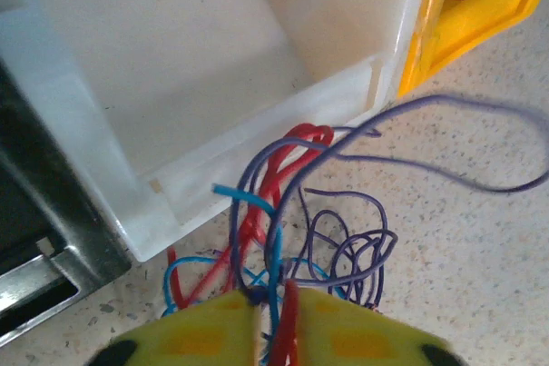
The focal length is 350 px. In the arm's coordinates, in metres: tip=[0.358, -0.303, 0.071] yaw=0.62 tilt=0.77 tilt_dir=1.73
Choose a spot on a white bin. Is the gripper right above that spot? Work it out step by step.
White bin: at (160, 68)
Where the gripper would land: (223, 285)
Offset right in the picture ≈ -0.030 m
Offset up in the picture ≈ 0.087 m
Picture right, in the arm's axes = (cos(yaw), sin(yaw)) = (cos(0.62), sin(0.62)) = (0.814, 0.581)
Picture up, in the arm's axes = (-sin(yaw), cos(yaw)) = (-0.581, 0.814)
Move = offset right · picture right + offset up · picture up = -0.030 · (0.814, 0.581) + 0.087 · (-0.581, 0.814) = (-0.075, 0.053) m
Goal = tip + move = (0.358, -0.303) + (-0.075, 0.053) = (0.283, -0.250) m
Length of the move = √((-0.075)² + 0.053²) = 0.092 m
Lined up (within 0.02 m)? 0.092 ≥ 0.02, so no
